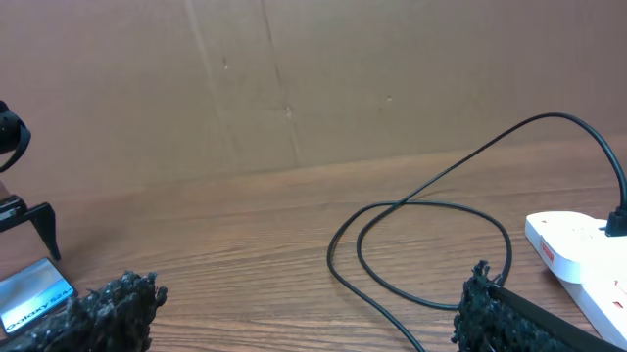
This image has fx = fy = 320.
From the wrist camera view, how far is the strip at pixel (578, 248) from the fingertips in m? Format: JSON
Answer: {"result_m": 0.277}
